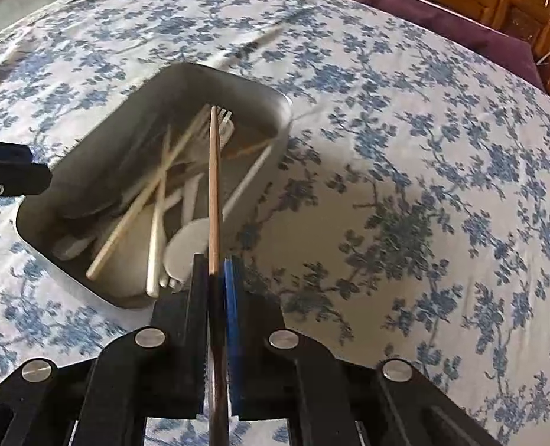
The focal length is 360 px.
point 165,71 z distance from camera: 28 cm
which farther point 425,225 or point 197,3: Point 197,3
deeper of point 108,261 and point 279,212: Point 279,212
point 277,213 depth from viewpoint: 28 cm
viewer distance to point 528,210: 33 cm
